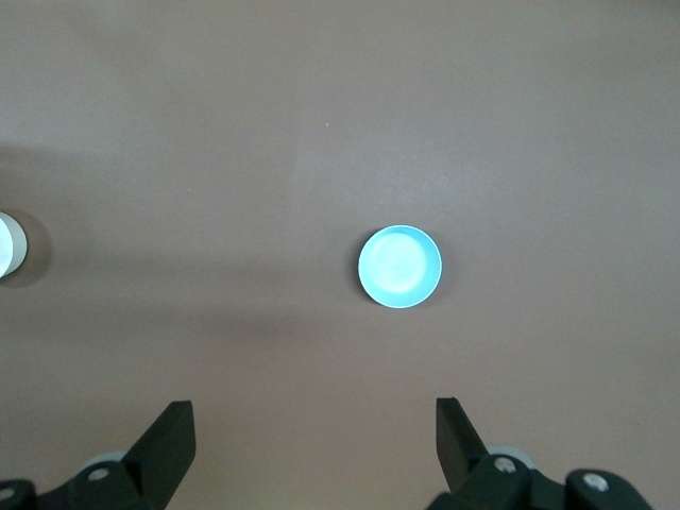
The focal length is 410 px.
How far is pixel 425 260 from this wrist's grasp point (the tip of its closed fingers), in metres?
0.482

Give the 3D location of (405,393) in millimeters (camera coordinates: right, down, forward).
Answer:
(100, 219, 657)

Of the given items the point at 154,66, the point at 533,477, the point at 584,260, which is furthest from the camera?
the point at 584,260

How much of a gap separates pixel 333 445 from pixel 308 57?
60.3 centimetres

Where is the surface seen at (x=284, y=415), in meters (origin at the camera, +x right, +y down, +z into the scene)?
(-0.094, 0.256, 0.658)

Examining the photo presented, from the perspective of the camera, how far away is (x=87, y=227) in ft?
2.043

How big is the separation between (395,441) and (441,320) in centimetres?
21.2

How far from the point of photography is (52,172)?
613mm

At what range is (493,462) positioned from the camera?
10.6cm

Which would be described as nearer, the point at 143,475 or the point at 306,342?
the point at 143,475

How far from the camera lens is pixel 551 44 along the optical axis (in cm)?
60.6

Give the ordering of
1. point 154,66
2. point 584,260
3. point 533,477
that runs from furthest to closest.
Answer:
point 584,260 > point 154,66 > point 533,477

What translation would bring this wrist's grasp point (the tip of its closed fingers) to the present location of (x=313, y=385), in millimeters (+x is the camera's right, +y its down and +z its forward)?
(-35, 145, 490)

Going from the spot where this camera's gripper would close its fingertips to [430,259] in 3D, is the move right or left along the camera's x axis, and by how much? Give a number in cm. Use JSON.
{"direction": "right", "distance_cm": 14.2}

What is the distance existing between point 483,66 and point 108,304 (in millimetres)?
677

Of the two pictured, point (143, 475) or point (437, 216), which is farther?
point (437, 216)

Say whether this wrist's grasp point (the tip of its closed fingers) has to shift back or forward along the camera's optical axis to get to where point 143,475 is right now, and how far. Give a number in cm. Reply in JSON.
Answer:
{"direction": "back", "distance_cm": 4.9}

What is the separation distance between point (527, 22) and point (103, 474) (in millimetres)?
722

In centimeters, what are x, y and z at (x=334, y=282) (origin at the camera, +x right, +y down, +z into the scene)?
(-1.3, 3.9, 63.7)

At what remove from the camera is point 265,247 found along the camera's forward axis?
630 mm

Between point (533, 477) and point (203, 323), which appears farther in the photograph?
point (203, 323)

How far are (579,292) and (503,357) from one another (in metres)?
0.158

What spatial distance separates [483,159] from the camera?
62.2 cm

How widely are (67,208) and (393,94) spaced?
522mm

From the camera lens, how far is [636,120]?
2.032ft

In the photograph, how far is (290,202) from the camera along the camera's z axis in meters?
0.624

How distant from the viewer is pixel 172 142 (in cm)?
61.1
